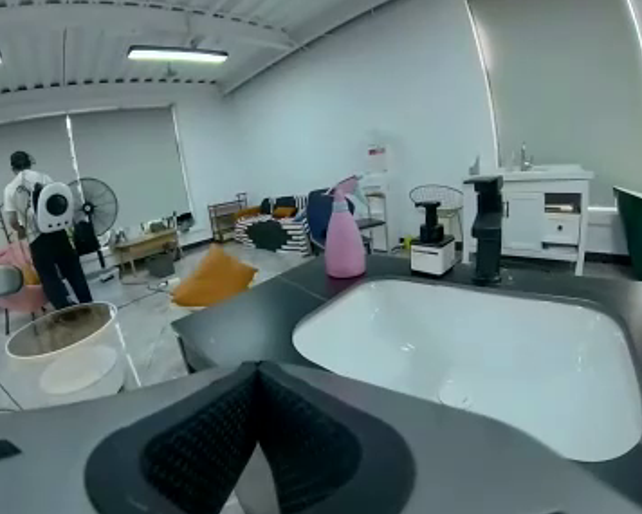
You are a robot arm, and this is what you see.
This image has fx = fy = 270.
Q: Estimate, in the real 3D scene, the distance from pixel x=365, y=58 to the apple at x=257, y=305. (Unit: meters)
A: This image doesn't seem to have an apple in it.
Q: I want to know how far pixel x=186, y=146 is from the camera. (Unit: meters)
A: around 3.98 meters
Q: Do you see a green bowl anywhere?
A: no
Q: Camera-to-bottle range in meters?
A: around 0.57 meters
